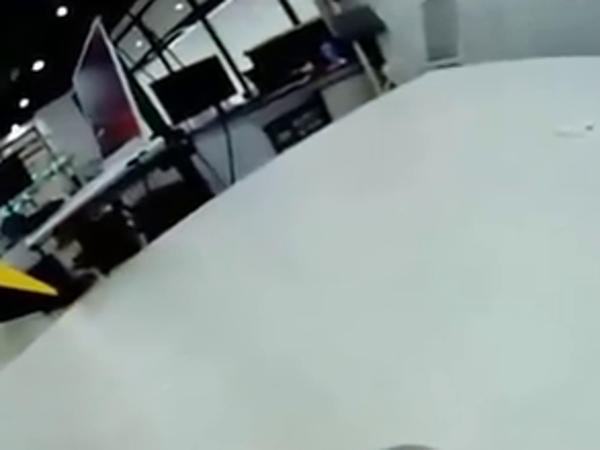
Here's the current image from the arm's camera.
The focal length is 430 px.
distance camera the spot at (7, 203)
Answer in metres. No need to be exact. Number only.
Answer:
2.83
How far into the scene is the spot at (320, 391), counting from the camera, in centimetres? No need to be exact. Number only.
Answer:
19
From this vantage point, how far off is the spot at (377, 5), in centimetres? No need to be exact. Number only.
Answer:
221
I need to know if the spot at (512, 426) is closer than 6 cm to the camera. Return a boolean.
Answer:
False
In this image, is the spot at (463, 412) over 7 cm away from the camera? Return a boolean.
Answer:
True
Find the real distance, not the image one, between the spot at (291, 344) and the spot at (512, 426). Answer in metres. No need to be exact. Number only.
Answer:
0.13
